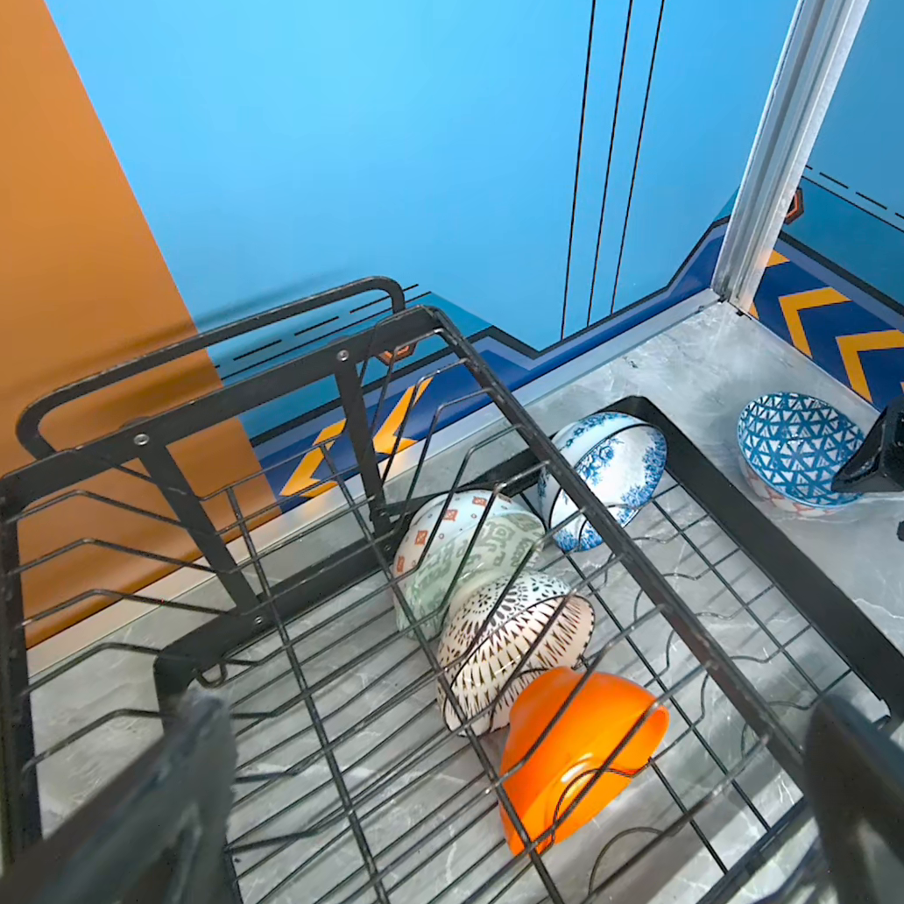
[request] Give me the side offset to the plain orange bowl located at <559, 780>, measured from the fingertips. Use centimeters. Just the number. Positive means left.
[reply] -2.3
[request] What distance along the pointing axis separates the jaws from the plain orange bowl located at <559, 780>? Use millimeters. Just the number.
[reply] 147
